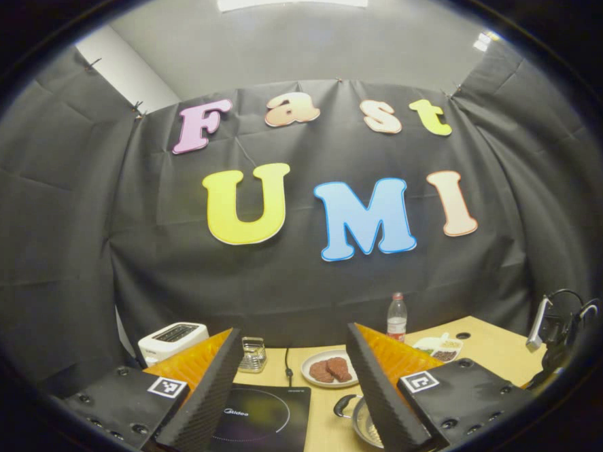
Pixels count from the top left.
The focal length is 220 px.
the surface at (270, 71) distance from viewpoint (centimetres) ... 179
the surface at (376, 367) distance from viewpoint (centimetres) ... 8
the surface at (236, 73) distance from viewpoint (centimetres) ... 178
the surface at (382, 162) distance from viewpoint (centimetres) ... 84
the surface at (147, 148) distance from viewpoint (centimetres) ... 89
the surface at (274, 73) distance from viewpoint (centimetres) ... 183
